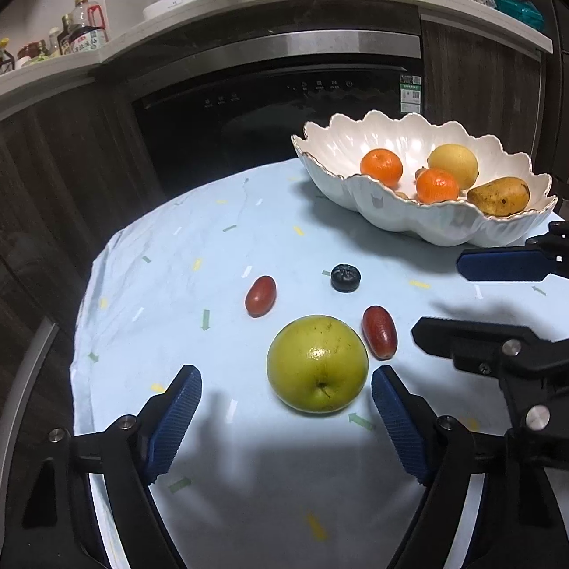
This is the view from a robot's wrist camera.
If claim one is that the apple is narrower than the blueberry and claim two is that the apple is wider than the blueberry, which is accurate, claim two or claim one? claim two
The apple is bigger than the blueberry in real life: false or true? true
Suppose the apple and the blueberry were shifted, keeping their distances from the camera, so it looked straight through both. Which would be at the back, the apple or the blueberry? the blueberry
